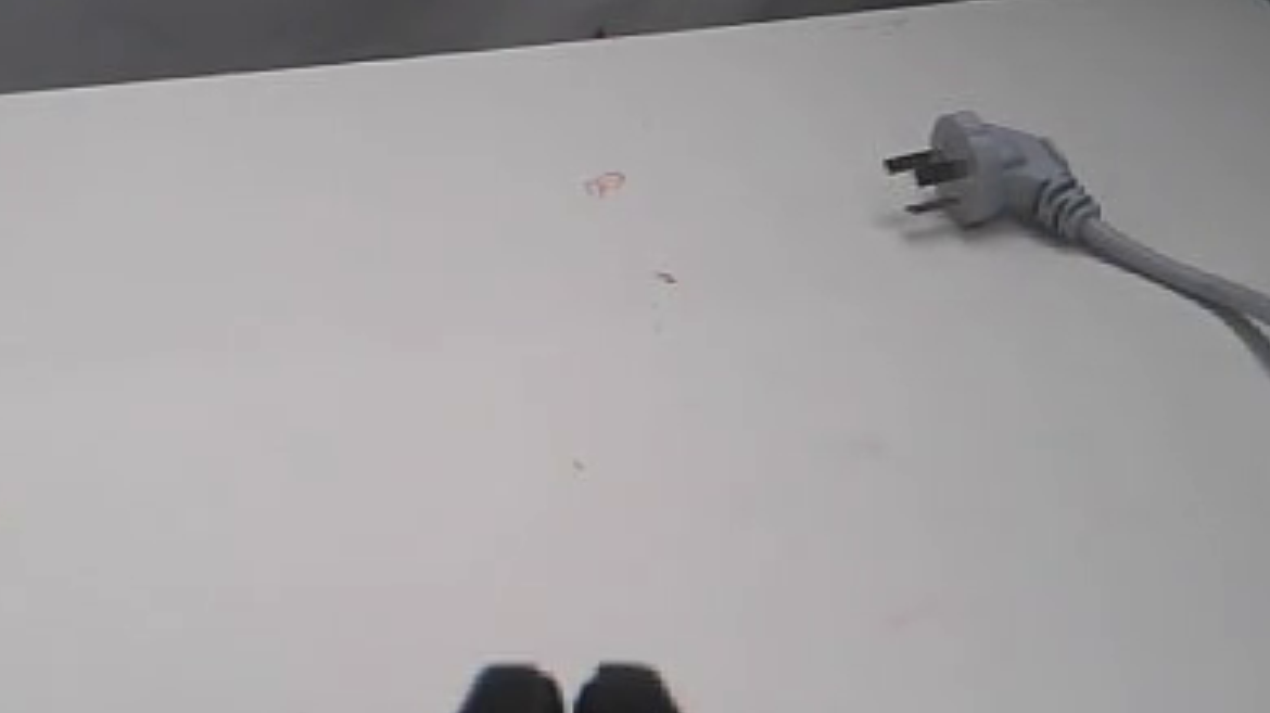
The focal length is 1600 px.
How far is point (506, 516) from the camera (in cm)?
41.6
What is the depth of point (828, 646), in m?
0.369
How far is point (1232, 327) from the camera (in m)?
0.461
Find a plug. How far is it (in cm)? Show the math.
Pixel: (985, 170)
Opposite edges: (906, 153), (1095, 203)
Size in pixels = sqrt((1095 - 906)^2 + (203 - 153)^2) = 196 px
Physical size ≈ 6.0 cm
Depth = focal length * physical size / size in pixels = 1600 * 6.0 / 196 = 49.0 cm
